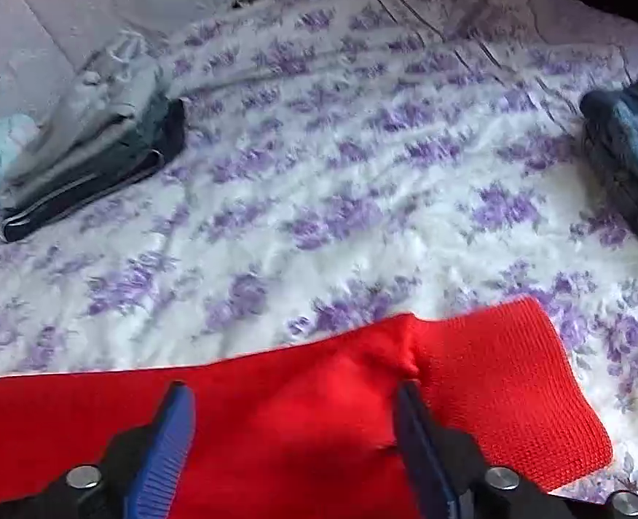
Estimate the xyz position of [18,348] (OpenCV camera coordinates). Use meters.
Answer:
(-0.229, 0.066, 0.283)

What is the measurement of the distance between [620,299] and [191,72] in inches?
26.22

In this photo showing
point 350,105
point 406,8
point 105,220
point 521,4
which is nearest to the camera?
point 105,220

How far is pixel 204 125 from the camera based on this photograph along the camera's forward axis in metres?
0.575

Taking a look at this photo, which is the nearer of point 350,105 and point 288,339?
point 288,339

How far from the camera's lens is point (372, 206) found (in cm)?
29.3

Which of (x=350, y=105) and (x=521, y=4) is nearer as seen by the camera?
(x=350, y=105)

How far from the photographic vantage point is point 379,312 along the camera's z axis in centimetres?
21.3

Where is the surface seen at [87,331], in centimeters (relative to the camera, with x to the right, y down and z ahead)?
(-15.8, 4.8, 27.4)

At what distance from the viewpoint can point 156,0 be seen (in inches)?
25.94

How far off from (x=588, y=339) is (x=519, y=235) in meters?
0.080

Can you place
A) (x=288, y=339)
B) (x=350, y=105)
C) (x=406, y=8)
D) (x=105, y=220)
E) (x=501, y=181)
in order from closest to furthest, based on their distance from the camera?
(x=288, y=339)
(x=501, y=181)
(x=105, y=220)
(x=350, y=105)
(x=406, y=8)

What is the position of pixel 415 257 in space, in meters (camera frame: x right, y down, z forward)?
(0.051, -0.001, 0.236)

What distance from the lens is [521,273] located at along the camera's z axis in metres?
0.204

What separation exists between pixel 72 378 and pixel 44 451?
50mm

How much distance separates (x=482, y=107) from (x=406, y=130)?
0.250ft

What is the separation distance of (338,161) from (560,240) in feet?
0.658

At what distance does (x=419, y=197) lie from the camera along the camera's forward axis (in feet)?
0.929

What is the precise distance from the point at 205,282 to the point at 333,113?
26.5 cm

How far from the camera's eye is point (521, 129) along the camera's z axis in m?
0.318

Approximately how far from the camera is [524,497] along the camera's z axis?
67mm

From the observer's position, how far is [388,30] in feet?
1.994

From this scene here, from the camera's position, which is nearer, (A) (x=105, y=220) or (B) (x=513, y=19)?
(A) (x=105, y=220)
